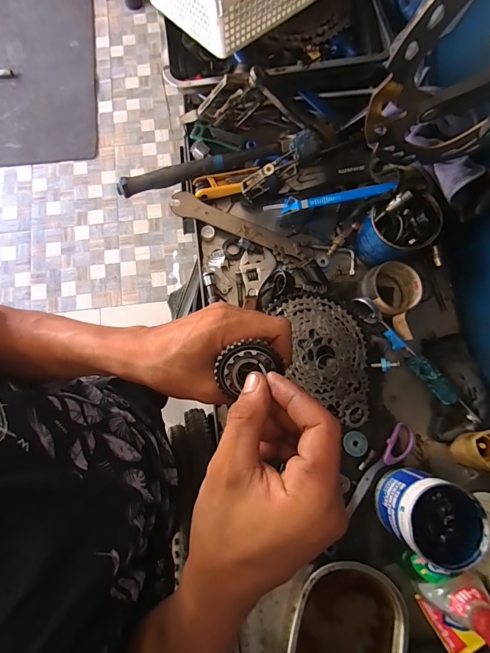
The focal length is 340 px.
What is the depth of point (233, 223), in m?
0.59
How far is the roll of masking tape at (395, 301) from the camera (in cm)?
55.8
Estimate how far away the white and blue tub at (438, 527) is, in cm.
47.0
